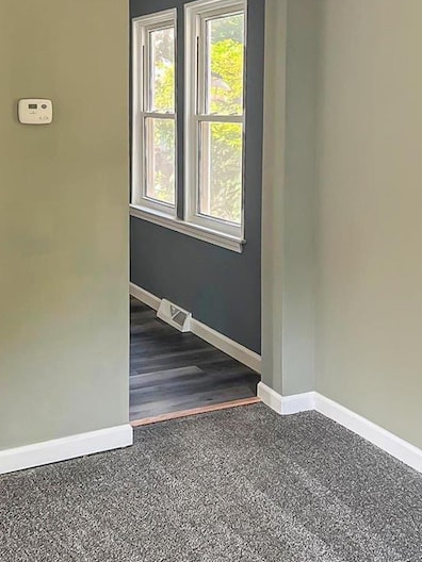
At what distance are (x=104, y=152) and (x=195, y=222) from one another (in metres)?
2.02

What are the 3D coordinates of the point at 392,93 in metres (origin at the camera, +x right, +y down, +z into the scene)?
(0.71, -0.73, 3.43)

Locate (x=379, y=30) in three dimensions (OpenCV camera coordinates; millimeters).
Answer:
(666, -990, 3484)

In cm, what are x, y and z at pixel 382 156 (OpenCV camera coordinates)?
(69, -50, 352)

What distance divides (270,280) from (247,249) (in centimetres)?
68

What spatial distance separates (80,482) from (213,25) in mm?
2945

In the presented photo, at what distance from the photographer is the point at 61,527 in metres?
2.94

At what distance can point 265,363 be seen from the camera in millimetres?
4130

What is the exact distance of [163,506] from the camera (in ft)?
10.2

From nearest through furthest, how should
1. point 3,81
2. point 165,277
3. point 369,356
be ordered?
point 3,81 → point 369,356 → point 165,277

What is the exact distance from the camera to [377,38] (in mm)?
3499

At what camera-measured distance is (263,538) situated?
290cm

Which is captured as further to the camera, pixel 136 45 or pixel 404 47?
pixel 136 45

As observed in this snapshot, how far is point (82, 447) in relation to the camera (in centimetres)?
353

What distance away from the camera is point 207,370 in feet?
15.2

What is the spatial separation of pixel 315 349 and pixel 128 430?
3.31ft

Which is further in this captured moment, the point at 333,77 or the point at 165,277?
the point at 165,277

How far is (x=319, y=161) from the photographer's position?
3913 millimetres

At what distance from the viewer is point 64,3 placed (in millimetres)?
3224

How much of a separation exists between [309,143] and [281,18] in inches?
21.6

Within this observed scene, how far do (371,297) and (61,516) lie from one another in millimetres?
1593

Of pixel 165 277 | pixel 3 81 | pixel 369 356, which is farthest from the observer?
pixel 165 277

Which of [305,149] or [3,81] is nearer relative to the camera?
[3,81]
